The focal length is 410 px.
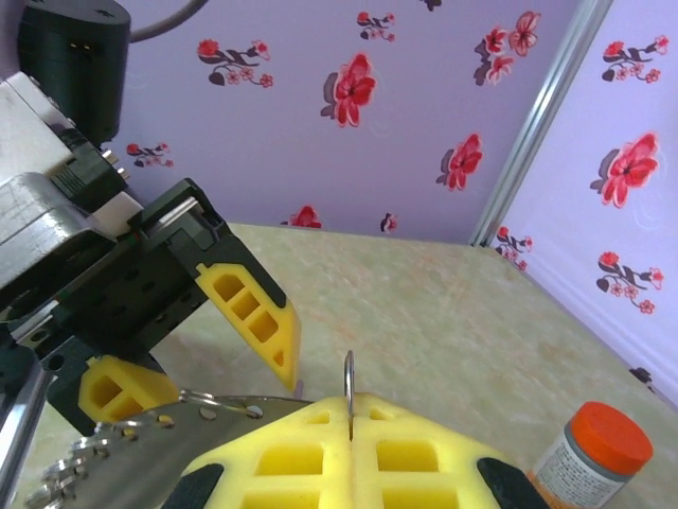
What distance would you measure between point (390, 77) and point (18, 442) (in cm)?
66.7

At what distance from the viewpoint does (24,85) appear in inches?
4.80

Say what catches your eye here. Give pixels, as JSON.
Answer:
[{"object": "keyring", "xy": [350, 382]}]

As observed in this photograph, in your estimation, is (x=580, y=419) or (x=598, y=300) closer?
(x=580, y=419)

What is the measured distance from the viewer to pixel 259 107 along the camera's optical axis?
0.661 m

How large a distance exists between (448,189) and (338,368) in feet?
1.738

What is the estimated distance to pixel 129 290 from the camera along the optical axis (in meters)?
0.182

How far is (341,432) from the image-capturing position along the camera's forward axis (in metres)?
0.073

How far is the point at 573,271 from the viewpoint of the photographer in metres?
0.719

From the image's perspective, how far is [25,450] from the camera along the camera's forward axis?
0.947ft

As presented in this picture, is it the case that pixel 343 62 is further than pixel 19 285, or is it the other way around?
pixel 343 62

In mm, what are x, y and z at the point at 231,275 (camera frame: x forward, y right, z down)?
(178, -48, 9)

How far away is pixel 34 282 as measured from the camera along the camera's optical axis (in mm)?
131

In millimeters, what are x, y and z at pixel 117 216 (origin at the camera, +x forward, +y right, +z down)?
(169, -92, -16)

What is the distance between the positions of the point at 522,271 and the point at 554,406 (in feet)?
1.288

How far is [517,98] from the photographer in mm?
777

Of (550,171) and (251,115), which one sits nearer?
(251,115)

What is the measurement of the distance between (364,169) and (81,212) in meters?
0.674
